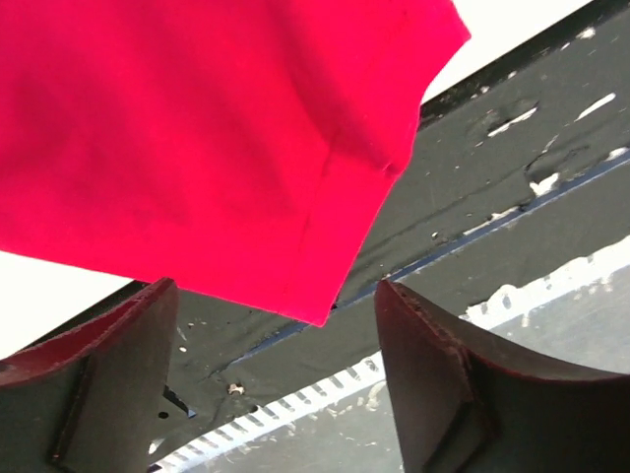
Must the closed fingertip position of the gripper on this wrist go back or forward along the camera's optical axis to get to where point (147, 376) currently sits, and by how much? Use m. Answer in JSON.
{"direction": "back", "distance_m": 0.038}

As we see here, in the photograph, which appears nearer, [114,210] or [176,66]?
[176,66]

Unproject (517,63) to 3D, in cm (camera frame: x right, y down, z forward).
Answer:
(7.2, -6.2, 15.6)

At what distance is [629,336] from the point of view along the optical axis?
259mm

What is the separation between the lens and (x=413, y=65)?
0.482 ft

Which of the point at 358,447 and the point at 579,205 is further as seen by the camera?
the point at 358,447

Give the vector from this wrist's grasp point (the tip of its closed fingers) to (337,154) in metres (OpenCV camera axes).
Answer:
(0.020, -0.049, 0.011)

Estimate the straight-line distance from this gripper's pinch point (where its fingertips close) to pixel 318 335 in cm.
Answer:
7.4

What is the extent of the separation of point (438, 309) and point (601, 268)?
15.4cm

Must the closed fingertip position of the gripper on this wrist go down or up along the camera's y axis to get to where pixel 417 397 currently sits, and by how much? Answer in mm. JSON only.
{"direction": "down", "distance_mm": 22}

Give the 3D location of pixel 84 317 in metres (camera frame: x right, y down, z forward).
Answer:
(-0.105, 0.037, 0.186)

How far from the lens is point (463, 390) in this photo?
8.2 centimetres

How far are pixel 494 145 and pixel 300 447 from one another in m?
0.214

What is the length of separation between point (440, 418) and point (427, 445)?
12 mm

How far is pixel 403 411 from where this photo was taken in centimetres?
12.0

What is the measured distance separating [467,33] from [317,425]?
223mm

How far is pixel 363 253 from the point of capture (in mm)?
192

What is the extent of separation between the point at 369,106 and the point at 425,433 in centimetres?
10.4

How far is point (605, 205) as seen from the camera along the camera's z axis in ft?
0.649

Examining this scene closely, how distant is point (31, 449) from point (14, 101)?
4.59 inches

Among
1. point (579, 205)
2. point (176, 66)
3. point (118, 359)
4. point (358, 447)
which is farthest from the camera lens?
point (358, 447)

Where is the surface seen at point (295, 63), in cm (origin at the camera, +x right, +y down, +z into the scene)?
(-0.7, -5.7, 14.0)

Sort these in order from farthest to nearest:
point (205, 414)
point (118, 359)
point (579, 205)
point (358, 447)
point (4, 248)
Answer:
1. point (358, 447)
2. point (205, 414)
3. point (579, 205)
4. point (4, 248)
5. point (118, 359)

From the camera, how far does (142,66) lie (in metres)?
0.131

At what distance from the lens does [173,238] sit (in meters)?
0.169

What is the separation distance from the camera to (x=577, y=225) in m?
0.202

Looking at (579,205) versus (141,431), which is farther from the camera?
(579,205)
